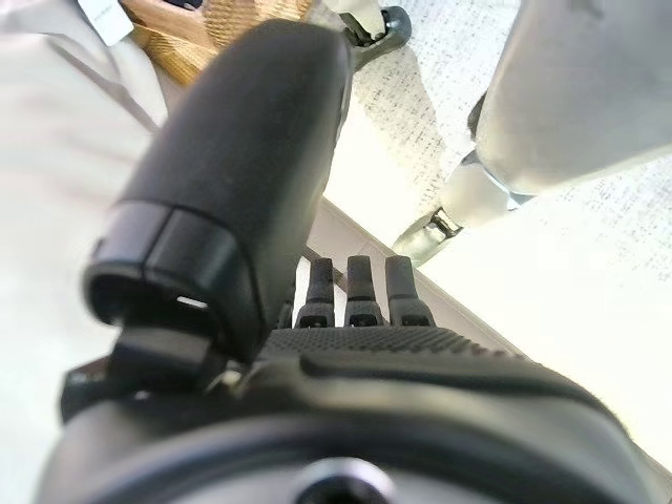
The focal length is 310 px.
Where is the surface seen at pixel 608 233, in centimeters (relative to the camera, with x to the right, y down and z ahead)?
(46.8, -2.6, 49.6)

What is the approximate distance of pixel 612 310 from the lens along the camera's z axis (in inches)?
19.85

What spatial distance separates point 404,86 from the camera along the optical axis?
1.825 feet

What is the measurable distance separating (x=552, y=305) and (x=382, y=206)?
1.065ft

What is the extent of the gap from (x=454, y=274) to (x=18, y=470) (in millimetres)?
611

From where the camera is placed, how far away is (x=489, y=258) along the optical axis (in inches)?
21.48

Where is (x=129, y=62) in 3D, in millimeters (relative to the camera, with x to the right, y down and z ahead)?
(-301, -313, 528)

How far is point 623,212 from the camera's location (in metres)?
0.49

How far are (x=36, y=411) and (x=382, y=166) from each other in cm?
57.3

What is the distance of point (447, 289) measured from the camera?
571 mm

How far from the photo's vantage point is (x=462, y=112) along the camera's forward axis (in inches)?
21.09

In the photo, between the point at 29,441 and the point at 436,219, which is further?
the point at 436,219

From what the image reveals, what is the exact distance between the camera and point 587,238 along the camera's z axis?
0.51 meters

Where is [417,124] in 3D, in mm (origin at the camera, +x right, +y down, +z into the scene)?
(187, -221, 557)

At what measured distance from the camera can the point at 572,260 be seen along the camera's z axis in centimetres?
51.3

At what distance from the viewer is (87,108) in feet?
1.44

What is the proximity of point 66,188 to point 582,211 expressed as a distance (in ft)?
2.38

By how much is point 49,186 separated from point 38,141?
0.233 ft

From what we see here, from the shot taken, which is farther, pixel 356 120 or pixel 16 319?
pixel 356 120

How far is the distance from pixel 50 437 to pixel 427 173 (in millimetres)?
608

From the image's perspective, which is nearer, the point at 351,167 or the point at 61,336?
the point at 61,336
